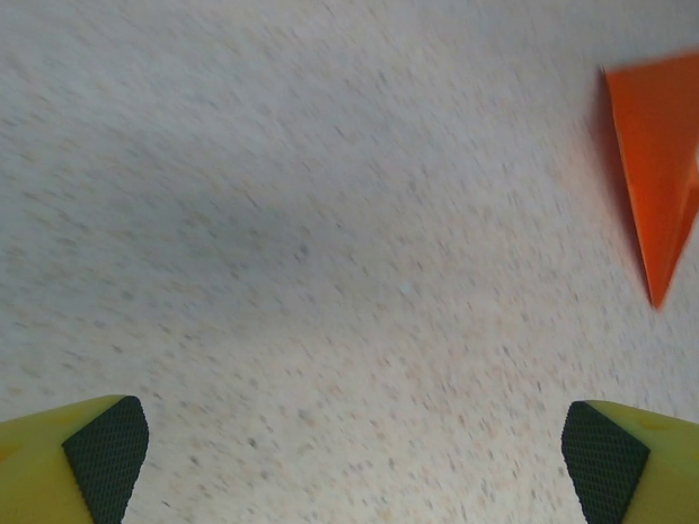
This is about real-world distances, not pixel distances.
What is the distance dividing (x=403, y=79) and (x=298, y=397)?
8.91 inches

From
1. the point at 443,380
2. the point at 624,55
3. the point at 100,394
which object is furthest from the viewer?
the point at 624,55

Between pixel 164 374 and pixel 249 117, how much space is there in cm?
15.8

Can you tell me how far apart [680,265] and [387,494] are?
27.6 cm

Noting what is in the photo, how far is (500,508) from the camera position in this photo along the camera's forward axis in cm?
23.9

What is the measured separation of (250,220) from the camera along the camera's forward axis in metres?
0.251

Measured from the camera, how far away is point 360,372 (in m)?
0.241

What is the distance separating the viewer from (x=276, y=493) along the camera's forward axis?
0.213m

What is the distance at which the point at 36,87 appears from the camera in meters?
0.242

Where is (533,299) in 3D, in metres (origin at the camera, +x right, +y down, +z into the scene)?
(0.119, 0.024, 0.284)

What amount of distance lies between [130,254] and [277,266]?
0.077 meters

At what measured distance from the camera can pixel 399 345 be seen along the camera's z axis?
9.91 inches

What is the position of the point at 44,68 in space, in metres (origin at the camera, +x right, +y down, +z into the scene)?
(-0.174, -0.111, 0.246)

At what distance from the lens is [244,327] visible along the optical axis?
0.763 ft

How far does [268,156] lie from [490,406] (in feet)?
0.651

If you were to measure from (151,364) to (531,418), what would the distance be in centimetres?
21.4

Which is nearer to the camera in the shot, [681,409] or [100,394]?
[100,394]

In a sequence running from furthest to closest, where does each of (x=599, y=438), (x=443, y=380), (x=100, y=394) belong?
(x=443, y=380) > (x=100, y=394) > (x=599, y=438)

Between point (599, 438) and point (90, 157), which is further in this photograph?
point (90, 157)

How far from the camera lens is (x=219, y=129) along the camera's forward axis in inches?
10.35

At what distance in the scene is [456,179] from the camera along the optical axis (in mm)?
296

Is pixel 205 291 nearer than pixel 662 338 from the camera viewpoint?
Yes

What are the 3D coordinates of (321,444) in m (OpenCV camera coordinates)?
(-0.014, 0.094, 0.225)
